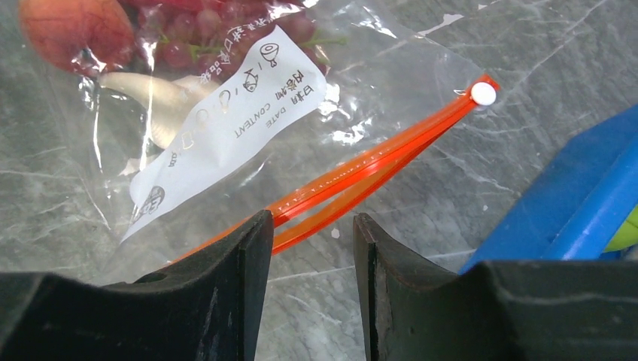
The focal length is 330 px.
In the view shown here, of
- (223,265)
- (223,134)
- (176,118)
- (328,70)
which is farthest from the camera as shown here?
(328,70)

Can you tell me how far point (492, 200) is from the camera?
27.7 centimetres

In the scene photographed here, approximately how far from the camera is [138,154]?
24.4 cm

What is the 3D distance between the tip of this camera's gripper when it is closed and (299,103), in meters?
0.056

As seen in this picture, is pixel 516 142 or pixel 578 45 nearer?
pixel 516 142

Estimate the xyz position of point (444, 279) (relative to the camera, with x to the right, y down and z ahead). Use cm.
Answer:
(2.6, 2.2, 7.1)

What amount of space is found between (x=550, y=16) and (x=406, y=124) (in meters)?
0.197

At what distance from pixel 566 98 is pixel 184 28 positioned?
13.40 inches

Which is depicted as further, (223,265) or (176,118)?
(176,118)

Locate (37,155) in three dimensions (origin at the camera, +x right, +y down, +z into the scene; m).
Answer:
(-0.209, -0.017, 0.235)

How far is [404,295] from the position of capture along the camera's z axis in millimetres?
61

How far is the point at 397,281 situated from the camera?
0.069 meters

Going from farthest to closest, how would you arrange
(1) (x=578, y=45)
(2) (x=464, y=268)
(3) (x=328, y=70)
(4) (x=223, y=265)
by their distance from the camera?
(1) (x=578, y=45) > (3) (x=328, y=70) > (2) (x=464, y=268) > (4) (x=223, y=265)

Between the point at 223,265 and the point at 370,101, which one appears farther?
the point at 370,101

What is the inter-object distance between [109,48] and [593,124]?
1.353 feet

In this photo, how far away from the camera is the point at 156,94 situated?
23.2 centimetres

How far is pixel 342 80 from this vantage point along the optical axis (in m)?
0.278

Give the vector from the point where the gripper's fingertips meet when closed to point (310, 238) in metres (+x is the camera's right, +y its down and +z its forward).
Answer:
(-0.006, 0.027, 0.102)

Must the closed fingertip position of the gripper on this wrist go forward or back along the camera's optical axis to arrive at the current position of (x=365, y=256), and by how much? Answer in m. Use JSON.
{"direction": "back", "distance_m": 0.035}

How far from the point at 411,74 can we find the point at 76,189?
28.1cm

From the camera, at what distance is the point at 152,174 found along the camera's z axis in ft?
0.610

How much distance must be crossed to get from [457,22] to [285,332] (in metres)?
0.308

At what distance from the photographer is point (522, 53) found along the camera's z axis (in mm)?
309

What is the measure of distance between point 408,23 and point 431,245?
0.199 meters

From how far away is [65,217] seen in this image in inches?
9.05

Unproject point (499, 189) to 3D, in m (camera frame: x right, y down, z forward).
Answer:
(0.151, 0.009, 0.280)

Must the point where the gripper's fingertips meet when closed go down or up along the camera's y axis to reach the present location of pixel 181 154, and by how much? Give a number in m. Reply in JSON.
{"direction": "up", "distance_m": 0.032}
